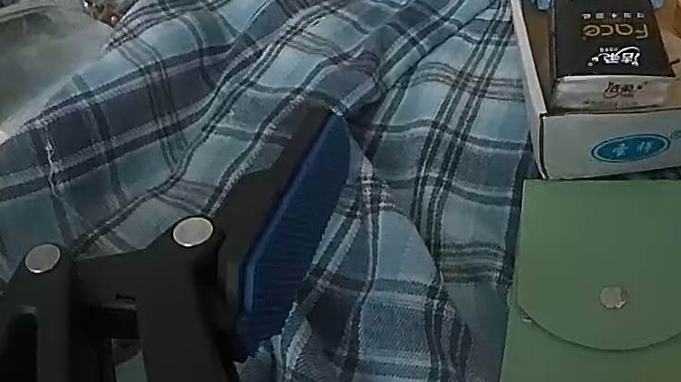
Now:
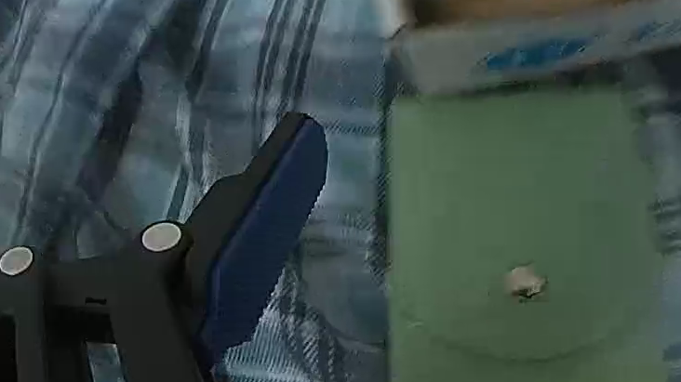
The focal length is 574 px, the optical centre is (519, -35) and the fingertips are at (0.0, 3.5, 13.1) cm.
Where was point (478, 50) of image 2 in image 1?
[593, 136]
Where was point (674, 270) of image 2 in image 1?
out of view
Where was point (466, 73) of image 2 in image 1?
[582, 164]
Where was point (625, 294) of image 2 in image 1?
out of view
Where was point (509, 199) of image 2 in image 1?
[605, 244]
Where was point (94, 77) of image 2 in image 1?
[294, 132]
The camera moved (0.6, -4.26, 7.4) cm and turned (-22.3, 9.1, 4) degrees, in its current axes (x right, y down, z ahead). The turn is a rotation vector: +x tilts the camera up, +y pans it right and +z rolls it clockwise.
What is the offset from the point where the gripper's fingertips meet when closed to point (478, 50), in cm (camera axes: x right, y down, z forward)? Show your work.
Same point in image 1: (593, 136)
Lens distortion: small
With the camera's turn undone = (593, 136) rotated by (22.3, -9.1, -4) degrees = (503, -95)
Disparity in y = -95 - 50 = -145 px
Pixels from centre = -95 - (-35) = -60 px
Depth = (focal length × move down - pixels from centre × move ahead) / disparity = (574 × (-4.26) - (-60) × 7.4) / (-145) = (-2445.24 - (-444)) / (-145) = -2001.24 / (-145) = 13.8 cm
Right of the camera = (x - centre x) × depth / focal length = (478 - 519) × 13.8 / 574 = -1.0 cm
Down from the camera = (y - centre y) × depth / focal length = (50 - (-35)) × 13.8 / 574 = 2.0 cm
Offset = (right, down, depth) - fingertips = (-1.0, 2.0, 13.8) - (0.0, 3.5, 13.1) = (-1.0, -1.5, 0.7) cm
Between the fingers? maybe
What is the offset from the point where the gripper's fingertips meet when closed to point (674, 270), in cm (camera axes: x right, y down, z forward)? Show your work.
Same point in image 1: out of view, so can't triangulate
Depth by eye ≈ 13.7 cm
Right of the camera ≈ 4.2 cm
Down from the camera ≈ 8.4 cm
Offset = (right, down, depth) - fingertips = (4.2, 8.4, 13.7) - (0.0, 3.5, 13.1) = (4.2, 4.9, 0.6) cm
Between the fingers? no
